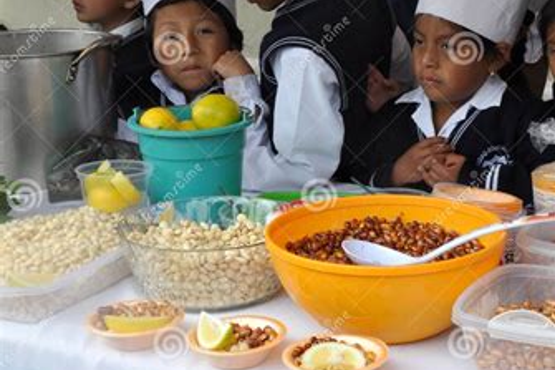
From the look of it, the plastic serving spoon at (x=405, y=259) is 1.74 m from the camera.
From where the picture was taken, the yellow plastic bowl at (x=381, y=286) is about 1.69 m away.
Measured from the camera, point (x=516, y=118) sits behind point (x=375, y=248) by 0.67 m.
From the lens, the green plastic bucket at (x=193, y=158) is about 2.06 m away.
A string stretched from point (x=516, y=118) to the green plastic bucket at (x=193, y=158) would measure 0.61 m.
The distance from the camera to the child wearing white chef hat at (x=468, y=52) comes out to 2.43 m.
As the crow flies, point (x=335, y=347) to point (x=227, y=85) is 0.97 m.
